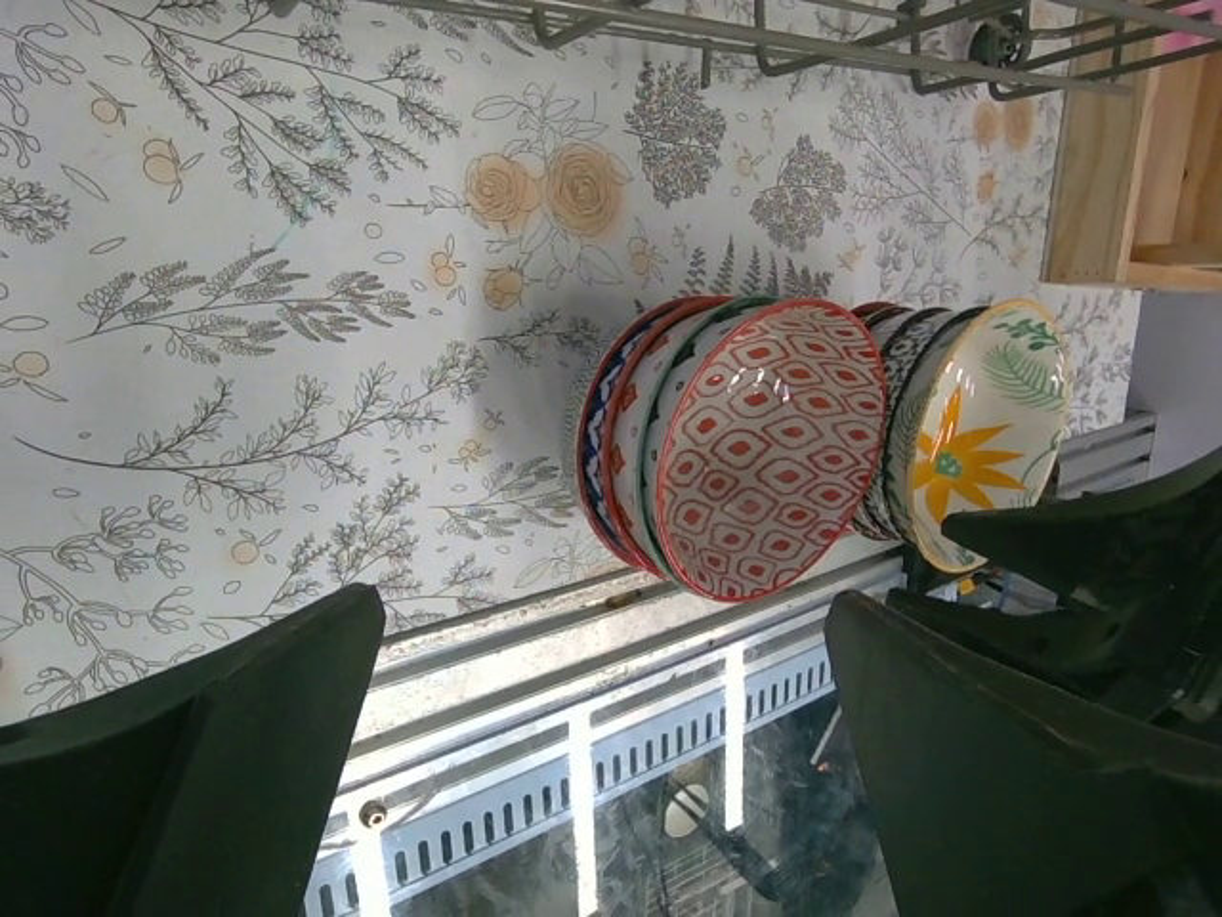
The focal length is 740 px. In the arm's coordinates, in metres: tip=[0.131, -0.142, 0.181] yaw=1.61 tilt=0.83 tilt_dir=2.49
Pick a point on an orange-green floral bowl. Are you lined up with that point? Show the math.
Orange-green floral bowl: pixel (978, 434)
Where the gripper would land if it went straight down: (343, 418)
Error right in the image ≈ 0.289 m
Error up in the image ≈ -0.025 m
Image right, in the arm's axes = (cos(yaw), sin(yaw)) = (cos(1.61), sin(1.61)) = (-0.039, 0.999)
Image up, in the arm's axes = (-sin(yaw), cos(yaw)) = (-0.999, -0.039)
Move = error right × image right + error up × image up = 0.289 × (-0.039, 0.999) + (-0.025) × (-0.999, -0.039) = (0.014, 0.290) m
New position = tip + move = (0.131, -0.142) + (0.014, 0.290) = (0.145, 0.148) m
Length of the move = √(0.014² + 0.290²) = 0.290 m
Lined up (within 0.02 m)? 0.290 ≥ 0.02, so no
